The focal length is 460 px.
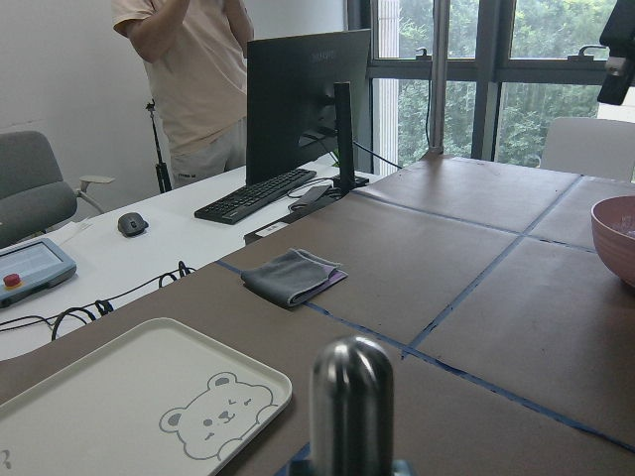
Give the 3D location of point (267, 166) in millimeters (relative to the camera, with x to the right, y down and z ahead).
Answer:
(-121, -178, 1102)

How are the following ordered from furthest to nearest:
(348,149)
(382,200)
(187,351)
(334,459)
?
(348,149)
(382,200)
(187,351)
(334,459)

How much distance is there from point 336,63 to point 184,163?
2.494 feet

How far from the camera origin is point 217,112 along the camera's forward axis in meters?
1.65

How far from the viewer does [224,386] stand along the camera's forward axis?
1.769 feet

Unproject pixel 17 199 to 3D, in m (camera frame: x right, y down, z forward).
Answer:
(-1.287, -0.175, 1.970)

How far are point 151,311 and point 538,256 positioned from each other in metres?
0.63

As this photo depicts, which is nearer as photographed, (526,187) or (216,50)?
(526,187)

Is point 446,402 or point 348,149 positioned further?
point 348,149

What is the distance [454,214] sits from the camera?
946mm

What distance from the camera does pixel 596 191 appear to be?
101.3cm

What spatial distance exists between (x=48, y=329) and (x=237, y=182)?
2.677ft

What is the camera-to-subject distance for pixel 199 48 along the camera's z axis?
1546mm

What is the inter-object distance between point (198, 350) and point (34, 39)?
2.27m

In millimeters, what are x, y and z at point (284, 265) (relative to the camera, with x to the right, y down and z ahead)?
(-56, 41, 770)

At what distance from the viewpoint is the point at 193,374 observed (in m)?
0.56

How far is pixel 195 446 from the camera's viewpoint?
46.3cm

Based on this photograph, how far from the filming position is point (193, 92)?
5.252 feet

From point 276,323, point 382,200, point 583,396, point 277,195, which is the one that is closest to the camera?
point 583,396

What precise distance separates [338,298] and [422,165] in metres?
0.69

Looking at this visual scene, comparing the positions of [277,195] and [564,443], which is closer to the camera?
[564,443]

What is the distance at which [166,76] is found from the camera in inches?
61.97

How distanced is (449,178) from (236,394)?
831 millimetres
